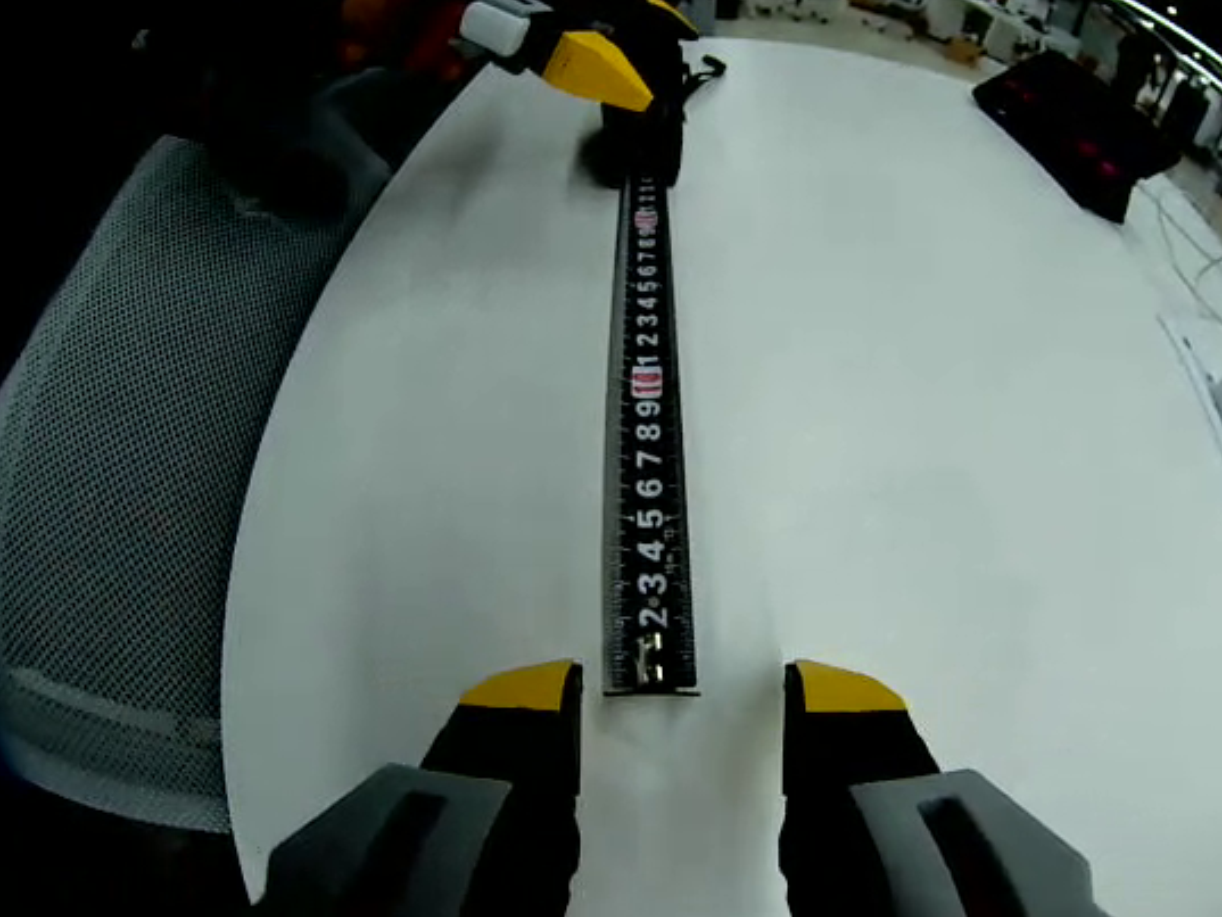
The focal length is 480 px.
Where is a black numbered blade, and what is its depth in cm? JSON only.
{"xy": [649, 592], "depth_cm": 13.5}
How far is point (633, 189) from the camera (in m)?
0.234
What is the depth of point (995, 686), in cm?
12.8
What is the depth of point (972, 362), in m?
0.194
